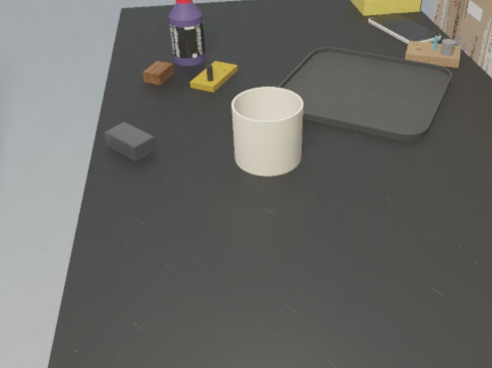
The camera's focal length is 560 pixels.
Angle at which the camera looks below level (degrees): 37
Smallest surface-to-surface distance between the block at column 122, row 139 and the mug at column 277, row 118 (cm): 11.4
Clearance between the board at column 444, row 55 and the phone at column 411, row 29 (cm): 1.3
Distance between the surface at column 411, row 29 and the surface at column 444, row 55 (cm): 14.8
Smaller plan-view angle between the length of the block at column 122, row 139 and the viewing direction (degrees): 48
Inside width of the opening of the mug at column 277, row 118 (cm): 9.0
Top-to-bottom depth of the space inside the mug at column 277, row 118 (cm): 7.8
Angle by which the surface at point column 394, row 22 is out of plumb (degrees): 90
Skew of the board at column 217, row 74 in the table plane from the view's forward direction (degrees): 27
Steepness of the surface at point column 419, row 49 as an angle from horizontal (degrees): 1
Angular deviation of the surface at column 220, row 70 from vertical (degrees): 90
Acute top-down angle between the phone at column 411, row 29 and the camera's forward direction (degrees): 24
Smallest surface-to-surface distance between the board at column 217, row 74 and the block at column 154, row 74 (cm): 5.2
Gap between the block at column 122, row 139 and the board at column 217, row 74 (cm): 17.3
